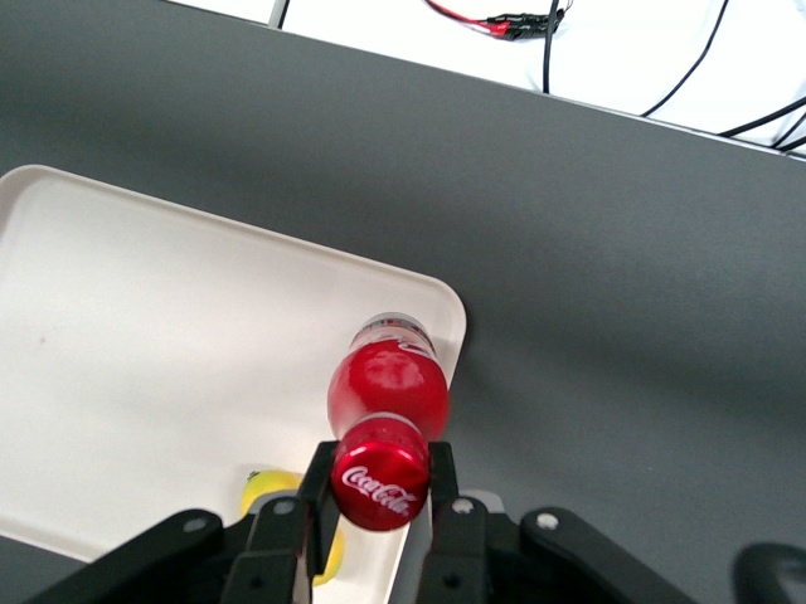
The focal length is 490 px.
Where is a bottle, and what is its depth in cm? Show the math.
Location: (387, 393)
Edges: (330, 422), (445, 422)
Span in the image = 445 − 330 = 115 px
Real span ≈ 4.1 cm
Distance from the camera = focal length × real span ÷ span in the image = 490 × 4.1 ÷ 115 = 17.5 cm
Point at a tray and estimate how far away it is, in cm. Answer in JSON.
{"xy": [174, 336], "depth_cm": 36.9}
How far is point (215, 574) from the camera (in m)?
0.079
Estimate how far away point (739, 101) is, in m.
0.380
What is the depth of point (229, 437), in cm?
36.2
